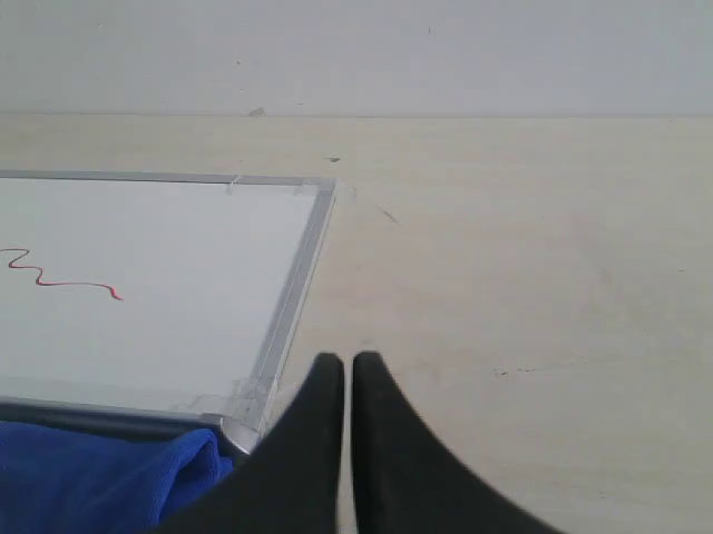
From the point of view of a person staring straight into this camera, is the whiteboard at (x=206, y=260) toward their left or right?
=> right
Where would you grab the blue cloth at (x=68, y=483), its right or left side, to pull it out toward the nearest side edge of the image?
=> left
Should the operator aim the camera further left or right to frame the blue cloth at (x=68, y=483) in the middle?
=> left
